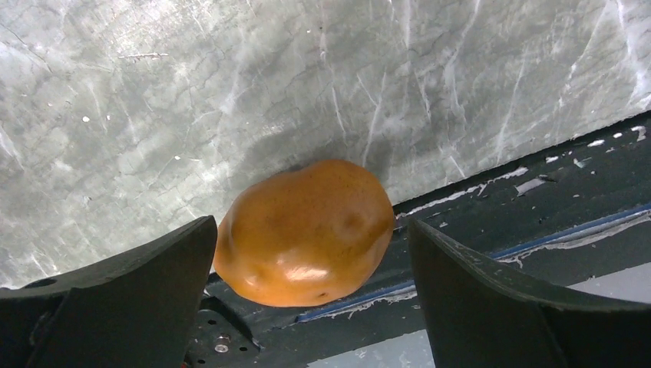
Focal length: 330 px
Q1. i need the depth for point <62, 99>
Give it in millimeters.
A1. 152 millimeters.

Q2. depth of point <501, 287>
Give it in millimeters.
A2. 75 millimeters.

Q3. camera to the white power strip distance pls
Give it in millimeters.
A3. I can't tell, because I don't see any white power strip.

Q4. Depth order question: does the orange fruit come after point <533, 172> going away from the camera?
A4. No.

